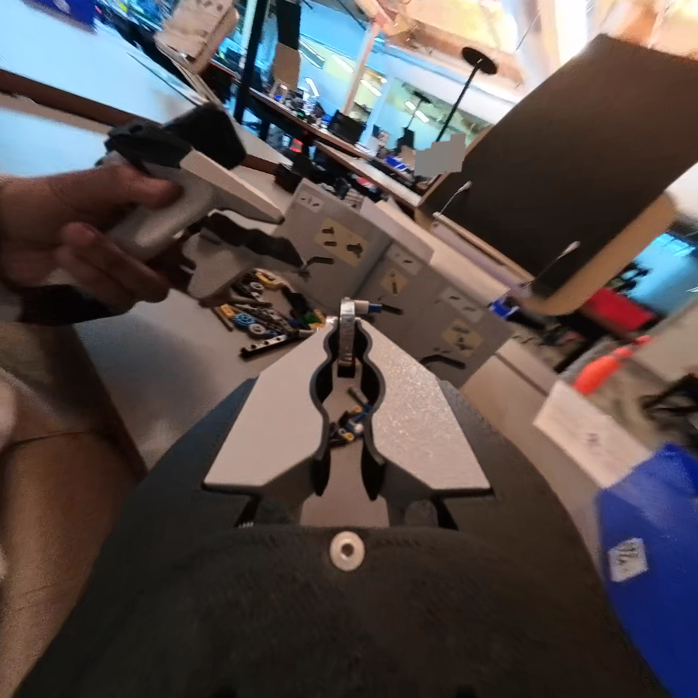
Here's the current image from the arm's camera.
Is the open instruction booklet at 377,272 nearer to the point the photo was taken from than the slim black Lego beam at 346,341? no
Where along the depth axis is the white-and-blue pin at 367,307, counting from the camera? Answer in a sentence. The white-and-blue pin at 367,307 lies at roughly 15.2cm from the camera.
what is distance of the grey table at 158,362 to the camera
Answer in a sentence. Seen from the camera, the grey table at 158,362 lies at a depth of 23.4cm.
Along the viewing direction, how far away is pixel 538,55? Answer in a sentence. By my estimate, pixel 538,55 is 361.3cm from the camera.
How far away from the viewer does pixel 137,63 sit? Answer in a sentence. The z-distance from the camera to pixel 137,63 is 114.4cm.
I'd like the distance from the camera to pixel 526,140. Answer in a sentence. Relative to the camera, pixel 526,140 sits at a depth of 50.9cm.
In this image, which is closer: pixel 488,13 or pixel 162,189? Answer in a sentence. In the depth comparison of pixel 488,13 and pixel 162,189, the closer one is pixel 162,189.
